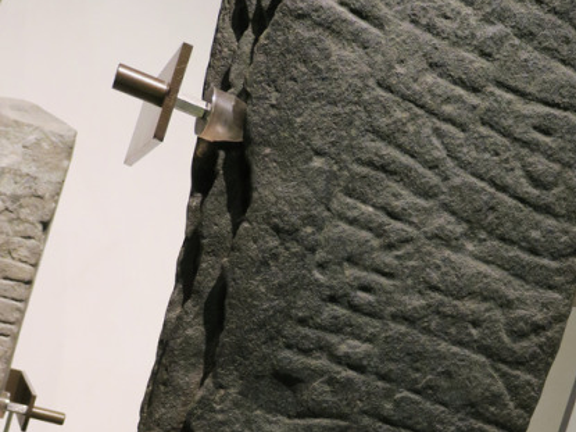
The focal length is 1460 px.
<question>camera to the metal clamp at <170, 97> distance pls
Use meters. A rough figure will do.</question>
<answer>about 1.10m</answer>
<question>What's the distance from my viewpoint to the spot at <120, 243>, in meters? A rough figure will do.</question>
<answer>about 1.43m</answer>
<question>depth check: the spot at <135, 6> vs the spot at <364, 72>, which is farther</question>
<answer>the spot at <135, 6></answer>
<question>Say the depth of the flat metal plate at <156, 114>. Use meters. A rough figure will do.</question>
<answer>about 1.12m</answer>
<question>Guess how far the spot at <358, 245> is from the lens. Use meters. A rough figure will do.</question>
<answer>about 1.12m</answer>
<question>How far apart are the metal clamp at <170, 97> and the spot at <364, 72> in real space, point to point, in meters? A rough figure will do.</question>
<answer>about 0.15m</answer>
